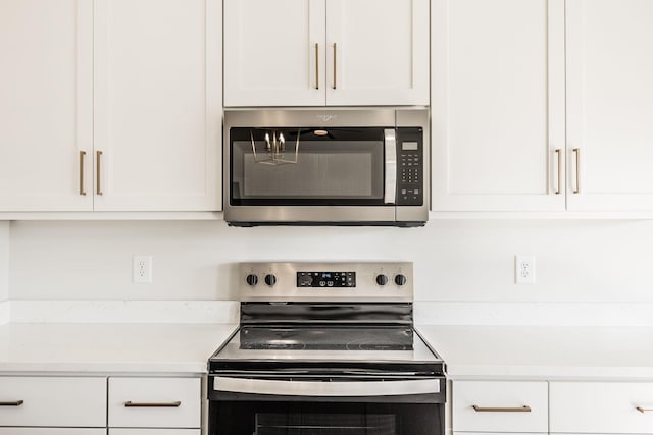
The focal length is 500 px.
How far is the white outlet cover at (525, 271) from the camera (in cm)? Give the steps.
Edge pixels: (524, 254), (524, 284)
Actual size ≈ 11.9 cm
Size in pixels = 284 - 254 = 30 px
Depth = focal length · actual size / size in pixels = 500 · 11.9 / 30 = 198.3 cm
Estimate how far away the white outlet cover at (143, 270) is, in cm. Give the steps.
Edge pixels: (142, 255), (142, 283)
Actual size ≈ 11.4 cm
Size in pixels = 283 - 255 = 28 px
Depth = focal length · actual size / size in pixels = 500 · 11.4 / 28 = 203.6 cm
